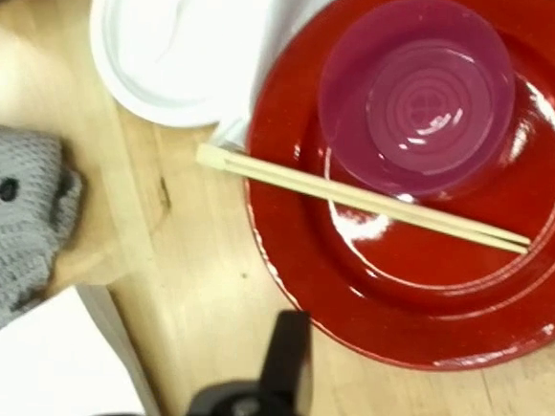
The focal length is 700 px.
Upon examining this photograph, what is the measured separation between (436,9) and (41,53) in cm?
31.4

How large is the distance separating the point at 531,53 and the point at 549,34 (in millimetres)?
15

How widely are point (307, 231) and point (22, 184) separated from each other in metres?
0.219

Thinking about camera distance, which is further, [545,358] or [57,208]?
[57,208]

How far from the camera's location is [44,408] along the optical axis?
518 mm

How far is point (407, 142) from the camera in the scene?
0.455m

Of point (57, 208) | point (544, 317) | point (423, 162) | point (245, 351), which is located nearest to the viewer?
point (544, 317)

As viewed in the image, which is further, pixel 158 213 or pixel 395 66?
pixel 158 213

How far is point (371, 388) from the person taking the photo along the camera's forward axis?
1.532 ft

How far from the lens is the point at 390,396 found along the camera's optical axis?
462mm

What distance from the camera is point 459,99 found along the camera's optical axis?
44.3cm

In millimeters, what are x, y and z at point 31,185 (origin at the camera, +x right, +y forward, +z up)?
(-176, 543, 15)

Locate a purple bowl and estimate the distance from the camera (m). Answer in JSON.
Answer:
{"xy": [418, 99], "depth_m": 0.453}

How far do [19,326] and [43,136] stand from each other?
14.1cm

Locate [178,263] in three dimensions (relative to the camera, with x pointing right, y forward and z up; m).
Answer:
(-0.072, 0.531, -0.042)

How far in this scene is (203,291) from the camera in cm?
52.2

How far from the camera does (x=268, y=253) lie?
1.539 ft

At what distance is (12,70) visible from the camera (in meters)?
0.592
